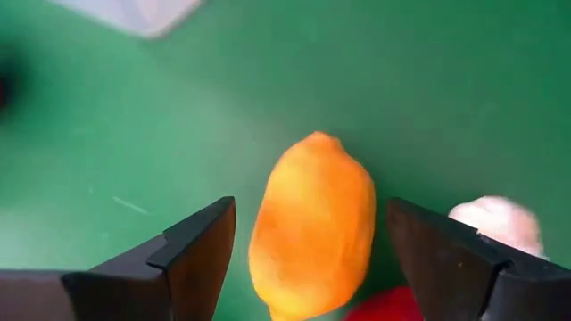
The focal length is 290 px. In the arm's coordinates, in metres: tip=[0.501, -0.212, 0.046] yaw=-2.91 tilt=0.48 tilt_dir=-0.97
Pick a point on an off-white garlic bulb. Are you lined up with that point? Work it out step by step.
Off-white garlic bulb: pixel (504, 221)
Where the gripper would land: (314, 213)
Offset right in the picture: about 0.072 m
Offset up in the picture: about -0.004 m
Picture right, in the arm's axes = (cos(yaw), sin(yaw)) = (cos(-2.91), sin(-2.91)) = (-0.973, -0.230)
Picture up, in the arm's axes = (-sin(yaw), cos(yaw)) = (0.230, -0.973)
Move = offset right * picture right + offset up * picture up = 0.072 * (-0.973, -0.230) + (-0.004) * (0.230, -0.973) = (-0.071, -0.013) m
Target = tip + move = (0.501, -0.212) + (-0.071, -0.013) = (0.430, -0.225) m
Length of the move = sqrt((-0.071)^2 + (-0.013)^2) = 0.072 m
Lined up (within 0.02 m)? 0.072 >= 0.02, so no
